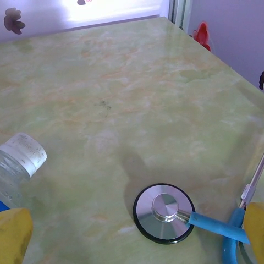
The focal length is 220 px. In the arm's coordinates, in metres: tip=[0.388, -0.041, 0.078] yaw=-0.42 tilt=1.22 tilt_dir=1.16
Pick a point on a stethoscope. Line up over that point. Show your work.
Stethoscope: pixel (165, 213)
Going straight down, the gripper lands at: (139, 259)
Gap right in the image ≈ 0.019 m
Gap up in the image ≈ 0.027 m
Image right, in the arm's axes = (cos(yaw), sin(yaw)) = (cos(-0.42), sin(-0.42)) = (0.913, -0.408)
Image up, in the arm's axes = (-sin(yaw), cos(yaw)) = (0.408, 0.913)
Move = gap right × image right + gap up × image up = 0.019 × (0.913, -0.408) + 0.027 × (0.408, 0.913) = (0.028, 0.017) m
Target = tip + move = (0.388, -0.041) + (0.028, 0.017) = (0.416, -0.024) m
Distance to move = √(0.028² + 0.017²) = 0.033 m
Lined up to begin with (within 0.02 m)? 0.033 ≥ 0.02, so no
